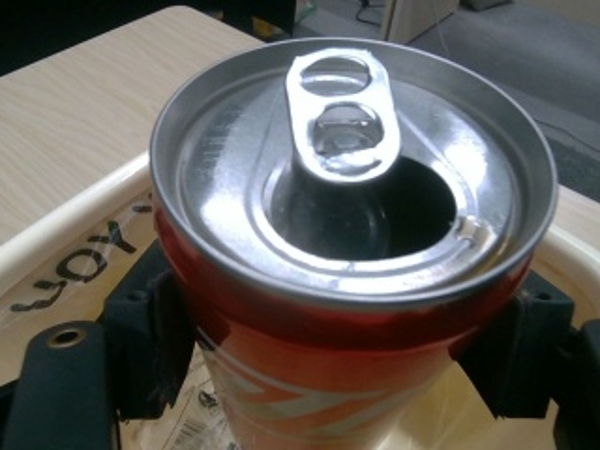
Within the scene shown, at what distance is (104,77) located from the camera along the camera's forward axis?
1.386 feet

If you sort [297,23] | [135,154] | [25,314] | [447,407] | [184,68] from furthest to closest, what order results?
1. [297,23]
2. [184,68]
3. [135,154]
4. [447,407]
5. [25,314]

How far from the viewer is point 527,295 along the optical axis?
7.4 cm

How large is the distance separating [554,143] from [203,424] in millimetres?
1503

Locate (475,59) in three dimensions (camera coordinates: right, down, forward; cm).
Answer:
(70.0, -66.5, 166.2)

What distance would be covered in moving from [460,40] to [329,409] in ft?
6.46

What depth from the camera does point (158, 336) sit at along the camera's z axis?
0.07 meters

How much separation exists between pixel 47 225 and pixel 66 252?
0.50 inches

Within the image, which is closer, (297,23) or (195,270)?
(195,270)

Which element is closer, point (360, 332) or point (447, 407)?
point (360, 332)

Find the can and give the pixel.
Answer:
(351, 282)

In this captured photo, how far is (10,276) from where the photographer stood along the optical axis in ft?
0.39

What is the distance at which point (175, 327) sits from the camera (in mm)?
80

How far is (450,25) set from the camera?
1.81 m

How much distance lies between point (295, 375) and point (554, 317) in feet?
0.15

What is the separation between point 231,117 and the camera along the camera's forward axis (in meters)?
0.09

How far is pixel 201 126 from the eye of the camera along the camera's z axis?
0.283ft

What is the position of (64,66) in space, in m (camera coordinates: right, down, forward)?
(-0.258, -0.174, 0.432)
